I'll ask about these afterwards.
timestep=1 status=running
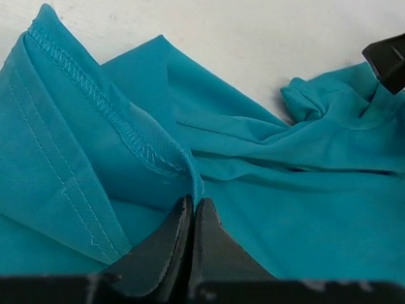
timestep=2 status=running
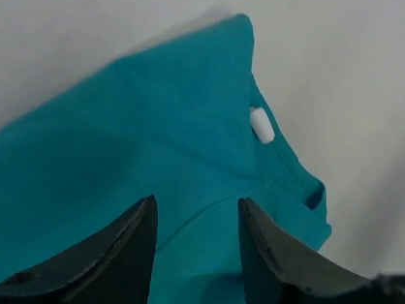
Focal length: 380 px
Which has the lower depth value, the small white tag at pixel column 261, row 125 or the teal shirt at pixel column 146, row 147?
the teal shirt
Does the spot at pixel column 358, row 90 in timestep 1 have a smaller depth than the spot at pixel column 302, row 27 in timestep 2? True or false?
false
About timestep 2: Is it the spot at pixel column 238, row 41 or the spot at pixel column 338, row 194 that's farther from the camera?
the spot at pixel column 338, row 194
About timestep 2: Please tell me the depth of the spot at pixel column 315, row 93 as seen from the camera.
0.312 m
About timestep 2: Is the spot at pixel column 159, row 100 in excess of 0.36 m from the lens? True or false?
false
